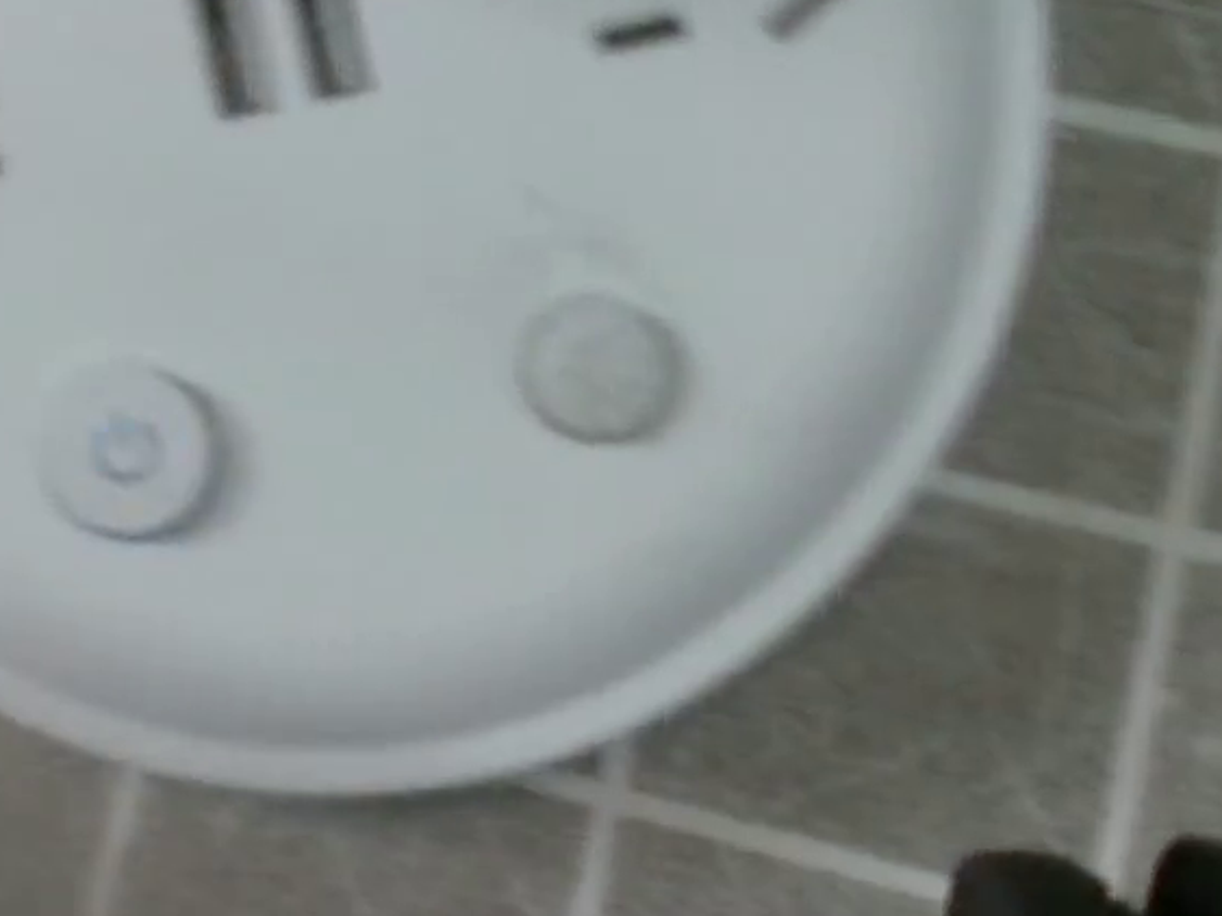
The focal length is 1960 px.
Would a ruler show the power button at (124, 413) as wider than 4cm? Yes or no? no
